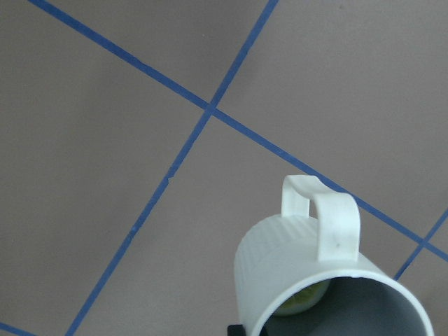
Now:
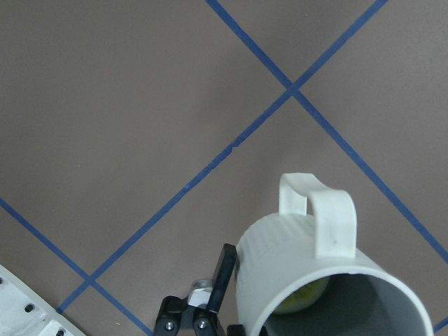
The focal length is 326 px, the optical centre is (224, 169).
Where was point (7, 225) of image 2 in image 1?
out of view
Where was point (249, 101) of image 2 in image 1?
[171, 130]
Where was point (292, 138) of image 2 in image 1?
[223, 155]
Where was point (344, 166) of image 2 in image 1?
[278, 167]
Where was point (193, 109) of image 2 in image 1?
[117, 152]
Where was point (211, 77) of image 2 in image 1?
[126, 117]
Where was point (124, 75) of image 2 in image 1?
[34, 137]
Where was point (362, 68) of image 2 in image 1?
[270, 74]
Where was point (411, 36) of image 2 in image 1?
[306, 33]
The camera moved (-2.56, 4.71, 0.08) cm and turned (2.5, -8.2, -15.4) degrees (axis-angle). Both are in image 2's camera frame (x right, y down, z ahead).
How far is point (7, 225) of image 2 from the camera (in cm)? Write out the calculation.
In image 1: out of view, so can't triangulate
Depth by eye ~ 46.7 cm
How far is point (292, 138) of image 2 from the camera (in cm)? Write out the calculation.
In image 1: (223, 155)
Lens distortion: small
Corrected for the turn = (223, 155) rotated by (-2.5, 8.2, 15.4) degrees = (271, 176)
Shift in y = 176 - 138 = 38 px
Pixels from centre = 176 - 169 = 7 px
Depth = (focal length * move down - pixels from centre * move ahead) / shift = (326 * 4.71 - 7 * 0.08) / 38 = (1535.46 - 0.56) / 38 = 1534.9 / 38 = 40.4 cm
